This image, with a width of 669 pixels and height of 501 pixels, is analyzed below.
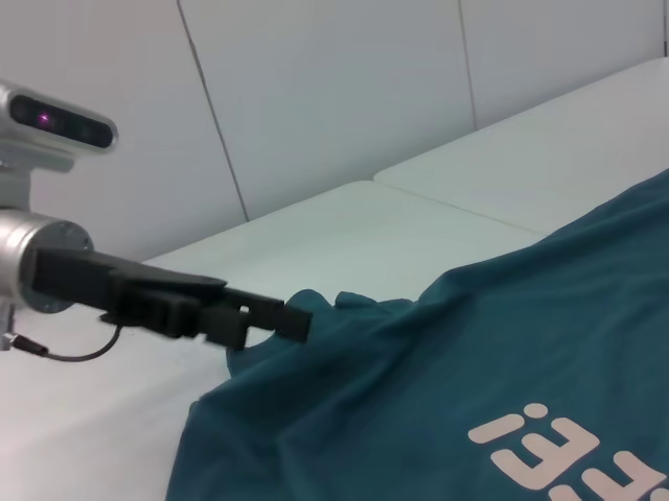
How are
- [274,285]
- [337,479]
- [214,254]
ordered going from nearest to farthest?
[337,479]
[274,285]
[214,254]

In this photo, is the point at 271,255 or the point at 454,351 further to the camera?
the point at 271,255

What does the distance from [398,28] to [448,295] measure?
0.520 metres

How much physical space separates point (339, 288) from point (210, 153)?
1.078ft

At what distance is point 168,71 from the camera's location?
0.774 m

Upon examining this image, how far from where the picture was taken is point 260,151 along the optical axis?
33.87 inches

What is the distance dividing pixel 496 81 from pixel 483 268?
552 millimetres

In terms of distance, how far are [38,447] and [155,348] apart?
130 mm

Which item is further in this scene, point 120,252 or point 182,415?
point 120,252

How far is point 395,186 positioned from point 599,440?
52.3cm

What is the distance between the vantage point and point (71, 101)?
737 mm

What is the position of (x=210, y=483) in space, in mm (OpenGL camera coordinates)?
(-77, -137, -380)

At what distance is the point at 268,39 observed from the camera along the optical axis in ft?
2.673

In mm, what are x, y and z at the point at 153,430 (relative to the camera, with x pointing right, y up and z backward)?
(-138, -131, -470)

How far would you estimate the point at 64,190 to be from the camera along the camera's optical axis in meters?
0.768

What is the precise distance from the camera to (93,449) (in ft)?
1.530

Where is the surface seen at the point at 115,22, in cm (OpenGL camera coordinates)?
(-25.7, 26.5, -73.1)

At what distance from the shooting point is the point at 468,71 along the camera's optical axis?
0.962 metres

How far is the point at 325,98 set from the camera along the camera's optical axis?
0.876 metres

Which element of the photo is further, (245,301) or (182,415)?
(182,415)

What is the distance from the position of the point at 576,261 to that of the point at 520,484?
0.771ft

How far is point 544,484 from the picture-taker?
0.331 meters

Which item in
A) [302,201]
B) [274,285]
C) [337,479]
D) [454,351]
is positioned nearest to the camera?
[337,479]
